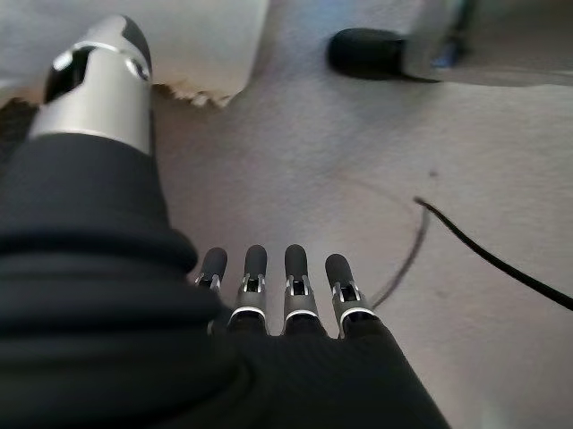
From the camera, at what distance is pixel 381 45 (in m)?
0.372

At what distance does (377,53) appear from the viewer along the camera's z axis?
376 millimetres

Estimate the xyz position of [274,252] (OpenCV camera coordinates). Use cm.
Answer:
(1.4, 10.9, 55.8)

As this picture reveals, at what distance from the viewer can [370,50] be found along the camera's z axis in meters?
0.378

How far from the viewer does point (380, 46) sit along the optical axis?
14.67 inches

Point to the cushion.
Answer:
[196, 37]

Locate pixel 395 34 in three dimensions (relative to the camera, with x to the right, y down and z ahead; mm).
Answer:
(164, -210, 368)

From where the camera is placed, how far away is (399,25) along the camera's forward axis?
36.5 centimetres

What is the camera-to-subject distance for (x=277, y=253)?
55.7cm

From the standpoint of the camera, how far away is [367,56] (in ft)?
1.254

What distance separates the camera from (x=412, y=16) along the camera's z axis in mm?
357
